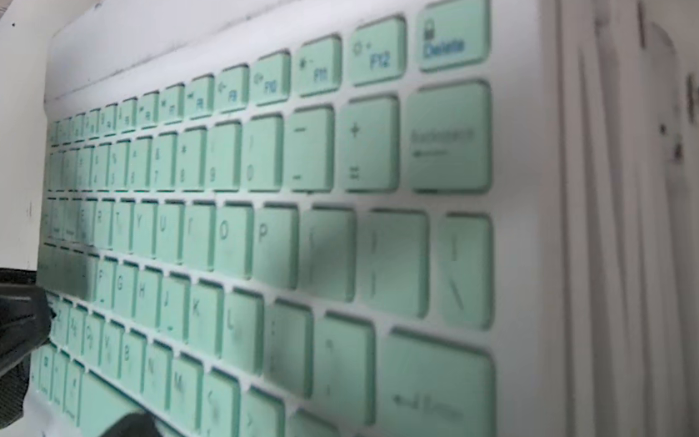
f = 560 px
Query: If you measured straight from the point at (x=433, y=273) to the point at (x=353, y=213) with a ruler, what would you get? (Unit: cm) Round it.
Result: 2 cm.
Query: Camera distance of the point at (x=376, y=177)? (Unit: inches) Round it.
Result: 4 in.
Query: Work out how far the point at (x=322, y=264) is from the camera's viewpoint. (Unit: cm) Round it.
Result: 11 cm.
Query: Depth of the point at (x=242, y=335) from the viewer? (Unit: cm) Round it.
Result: 13 cm.
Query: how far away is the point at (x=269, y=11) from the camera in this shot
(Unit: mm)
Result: 124 mm.
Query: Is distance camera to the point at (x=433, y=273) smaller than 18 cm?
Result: Yes.
